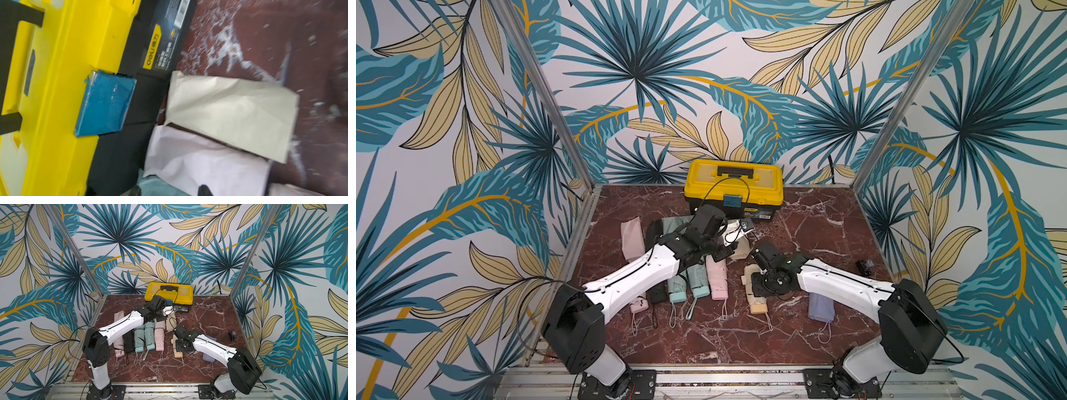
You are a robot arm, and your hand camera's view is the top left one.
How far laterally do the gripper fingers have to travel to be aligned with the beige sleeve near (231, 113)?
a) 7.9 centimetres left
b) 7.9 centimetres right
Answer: b) 7.9 centimetres right
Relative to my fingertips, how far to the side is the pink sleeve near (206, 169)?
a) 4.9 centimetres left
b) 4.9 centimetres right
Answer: b) 4.9 centimetres right
